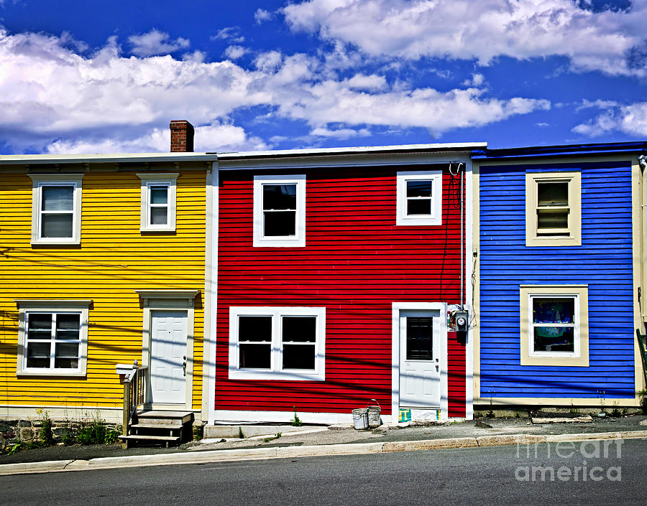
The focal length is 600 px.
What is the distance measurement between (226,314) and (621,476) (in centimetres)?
918

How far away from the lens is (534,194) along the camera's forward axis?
1353 centimetres

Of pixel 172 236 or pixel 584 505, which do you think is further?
pixel 172 236

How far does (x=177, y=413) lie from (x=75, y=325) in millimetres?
3649

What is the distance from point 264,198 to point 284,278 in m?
2.04

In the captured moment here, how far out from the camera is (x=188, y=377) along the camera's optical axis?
14.7m

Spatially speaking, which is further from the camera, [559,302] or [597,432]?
[559,302]

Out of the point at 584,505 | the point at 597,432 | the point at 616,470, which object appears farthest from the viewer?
the point at 597,432

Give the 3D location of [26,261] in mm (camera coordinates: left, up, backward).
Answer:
(7582, -220, -15359)

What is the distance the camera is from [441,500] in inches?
309

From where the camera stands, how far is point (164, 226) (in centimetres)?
1500

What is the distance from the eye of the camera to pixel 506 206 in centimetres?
1366

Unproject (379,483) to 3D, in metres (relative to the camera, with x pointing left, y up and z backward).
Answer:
(-0.83, -3.39, -8.84)

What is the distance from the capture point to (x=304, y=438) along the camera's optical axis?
506 inches

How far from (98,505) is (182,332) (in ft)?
20.5

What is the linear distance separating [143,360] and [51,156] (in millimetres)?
5685

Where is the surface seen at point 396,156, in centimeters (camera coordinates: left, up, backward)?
(-171, 227, -1409)

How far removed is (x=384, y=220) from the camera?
1418cm

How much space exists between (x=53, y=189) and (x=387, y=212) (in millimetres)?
8568

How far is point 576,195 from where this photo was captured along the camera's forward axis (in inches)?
528

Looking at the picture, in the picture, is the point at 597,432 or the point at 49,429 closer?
the point at 597,432

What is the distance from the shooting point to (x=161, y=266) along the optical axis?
588 inches

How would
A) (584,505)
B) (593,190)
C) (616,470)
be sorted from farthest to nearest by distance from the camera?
(593,190), (616,470), (584,505)
